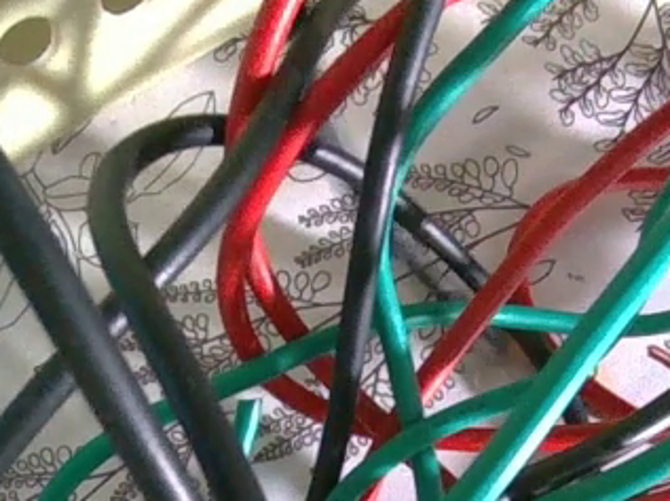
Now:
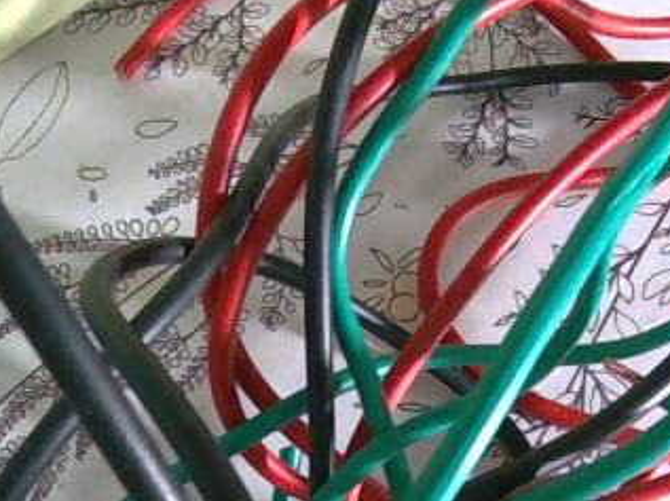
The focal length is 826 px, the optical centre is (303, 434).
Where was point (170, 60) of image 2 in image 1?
hidden
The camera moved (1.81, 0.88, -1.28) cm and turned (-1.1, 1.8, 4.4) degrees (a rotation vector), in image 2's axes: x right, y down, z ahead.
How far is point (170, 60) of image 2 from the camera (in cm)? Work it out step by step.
Same point in image 1: hidden, so can't triangulate
Depth ~ 13.9 cm
